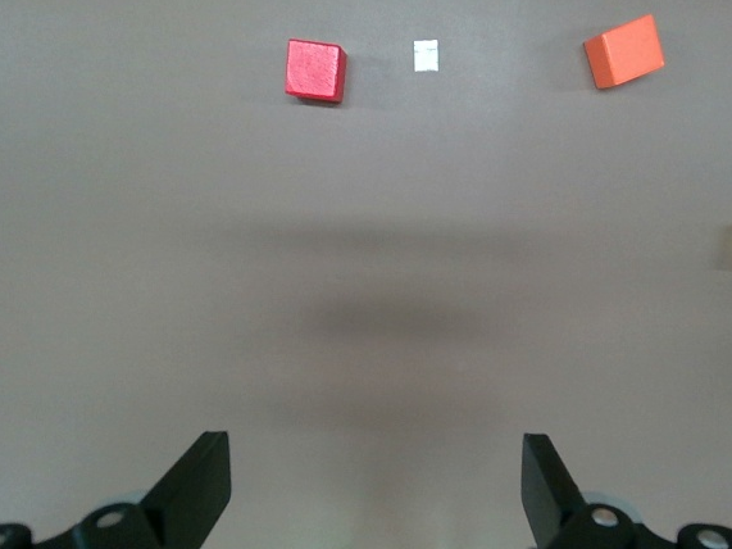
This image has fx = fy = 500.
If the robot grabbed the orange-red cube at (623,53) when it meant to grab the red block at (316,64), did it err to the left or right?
right
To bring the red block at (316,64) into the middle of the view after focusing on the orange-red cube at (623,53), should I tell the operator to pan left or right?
left
